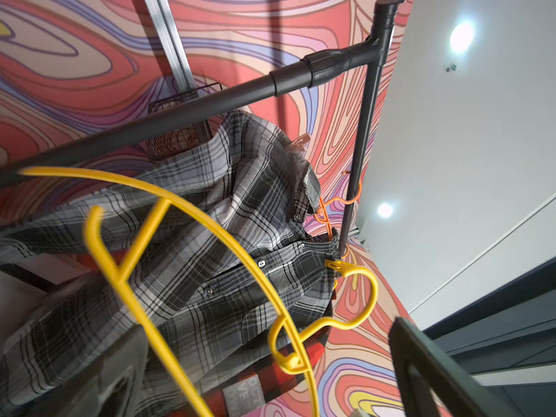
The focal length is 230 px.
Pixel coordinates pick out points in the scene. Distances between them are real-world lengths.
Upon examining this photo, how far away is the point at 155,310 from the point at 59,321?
0.15 meters

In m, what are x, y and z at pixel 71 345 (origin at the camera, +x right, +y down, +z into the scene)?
(-0.284, 0.176, 0.298)

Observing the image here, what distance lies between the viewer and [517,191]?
4.530 feet

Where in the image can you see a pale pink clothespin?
(299, 141)

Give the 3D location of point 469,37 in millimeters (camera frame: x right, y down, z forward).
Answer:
(989, -835, 1290)

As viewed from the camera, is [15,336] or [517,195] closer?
[15,336]

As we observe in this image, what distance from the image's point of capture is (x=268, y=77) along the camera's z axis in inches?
10.12

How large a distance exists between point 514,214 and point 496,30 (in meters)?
0.91

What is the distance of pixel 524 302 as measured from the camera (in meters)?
1.99

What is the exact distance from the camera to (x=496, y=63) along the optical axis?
1247 mm

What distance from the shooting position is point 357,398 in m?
0.76

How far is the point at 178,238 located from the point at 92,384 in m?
0.27

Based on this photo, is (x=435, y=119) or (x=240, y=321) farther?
(x=435, y=119)

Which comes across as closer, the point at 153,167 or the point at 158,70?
the point at 153,167

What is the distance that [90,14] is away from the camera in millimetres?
311

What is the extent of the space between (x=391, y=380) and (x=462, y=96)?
4.783ft

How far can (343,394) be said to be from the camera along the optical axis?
77.1 cm

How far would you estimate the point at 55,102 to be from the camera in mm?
363
